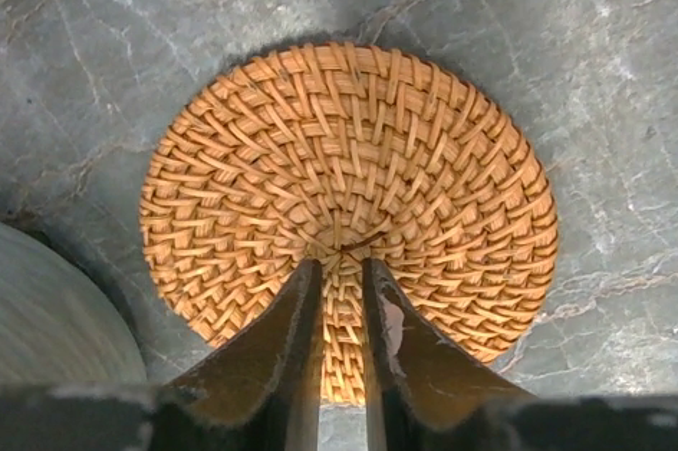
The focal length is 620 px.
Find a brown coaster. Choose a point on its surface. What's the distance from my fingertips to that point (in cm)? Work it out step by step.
Where the fingertips would meet: at (340, 275), depth: about 14.9 cm
Brown coaster: at (341, 158), depth: about 13.8 cm
Ahead = object depth - fingertip depth = 13.8 - 14.9 = -1.1 cm
Right of the fingertips: about 0.0 cm
Down from the fingertips: about -2.7 cm
Straight-line distance = sqrt(ahead^2 + right^2 + down^2) = sqrt((-1.1)^2 + 0.0^2 + (-2.7)^2) = 2.9 cm
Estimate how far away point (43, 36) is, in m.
0.139
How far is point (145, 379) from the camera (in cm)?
17.0
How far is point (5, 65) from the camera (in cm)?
14.3
